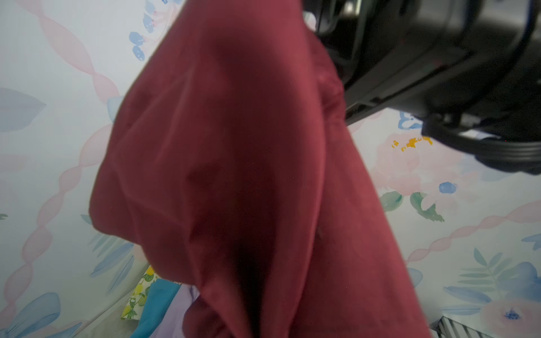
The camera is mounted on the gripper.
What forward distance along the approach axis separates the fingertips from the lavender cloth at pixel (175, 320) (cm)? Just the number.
12.6
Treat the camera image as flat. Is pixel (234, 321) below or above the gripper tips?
below
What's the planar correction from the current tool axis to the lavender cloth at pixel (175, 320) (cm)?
15.5 left / 27.3 down
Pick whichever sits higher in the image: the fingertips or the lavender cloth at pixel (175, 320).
the fingertips
